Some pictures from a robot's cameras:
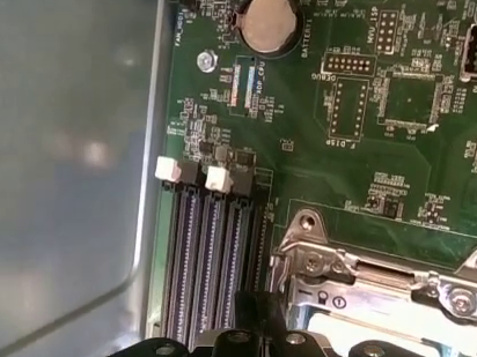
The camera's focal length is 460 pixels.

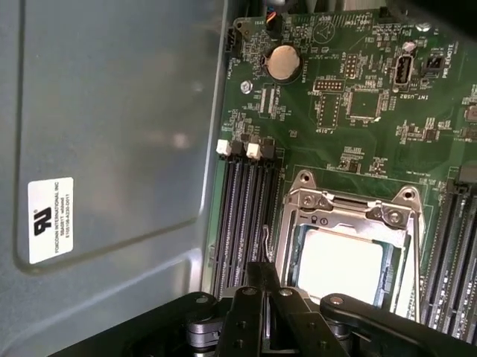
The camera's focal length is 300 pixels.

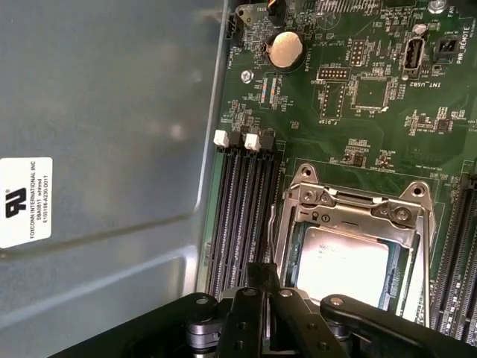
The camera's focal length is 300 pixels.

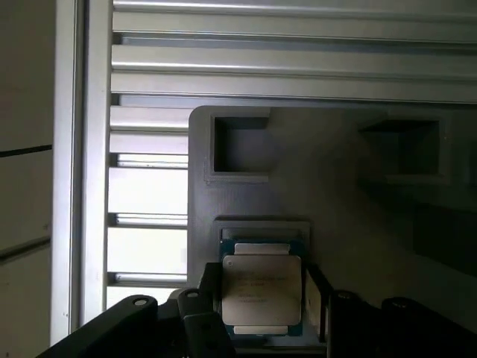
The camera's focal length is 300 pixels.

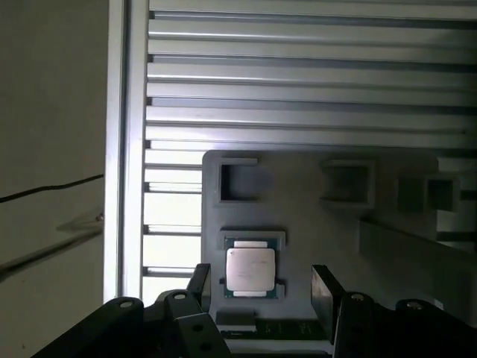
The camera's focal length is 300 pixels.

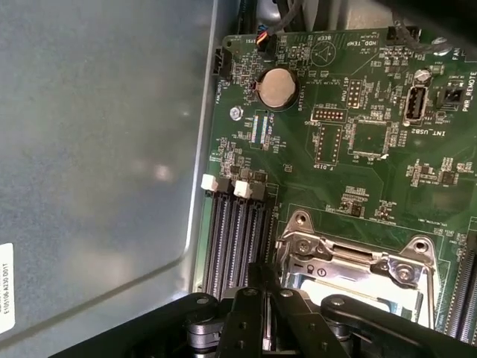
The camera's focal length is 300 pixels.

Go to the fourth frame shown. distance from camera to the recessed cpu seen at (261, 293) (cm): 15.4
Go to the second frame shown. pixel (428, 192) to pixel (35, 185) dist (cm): 17.5
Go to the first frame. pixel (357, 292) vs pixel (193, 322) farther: pixel (193, 322)
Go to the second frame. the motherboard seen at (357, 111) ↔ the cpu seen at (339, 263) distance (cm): 8.5
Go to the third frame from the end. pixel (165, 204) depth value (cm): 19.4
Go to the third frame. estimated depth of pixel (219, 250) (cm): 19.2
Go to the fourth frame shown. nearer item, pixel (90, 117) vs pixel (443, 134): pixel (443, 134)
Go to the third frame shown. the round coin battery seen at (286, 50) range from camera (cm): 16.3
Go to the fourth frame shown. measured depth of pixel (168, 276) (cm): 19.6
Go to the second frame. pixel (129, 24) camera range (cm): 12.3
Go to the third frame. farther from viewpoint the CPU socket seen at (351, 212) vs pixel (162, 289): pixel (162, 289)
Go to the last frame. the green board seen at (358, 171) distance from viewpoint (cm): 14.2
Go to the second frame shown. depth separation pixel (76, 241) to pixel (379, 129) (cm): 4.1
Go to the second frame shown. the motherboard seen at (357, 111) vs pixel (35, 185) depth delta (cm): 6.3
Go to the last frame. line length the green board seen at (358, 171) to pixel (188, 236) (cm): 10.4
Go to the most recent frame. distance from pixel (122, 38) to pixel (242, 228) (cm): 10.9
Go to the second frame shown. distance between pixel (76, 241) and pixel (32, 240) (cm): 1.7
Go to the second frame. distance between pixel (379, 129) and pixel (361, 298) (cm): 9.3
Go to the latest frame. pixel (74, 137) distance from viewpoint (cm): 10.4
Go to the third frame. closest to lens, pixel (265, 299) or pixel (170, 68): pixel (265, 299)
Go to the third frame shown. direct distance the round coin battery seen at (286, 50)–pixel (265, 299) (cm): 12.9
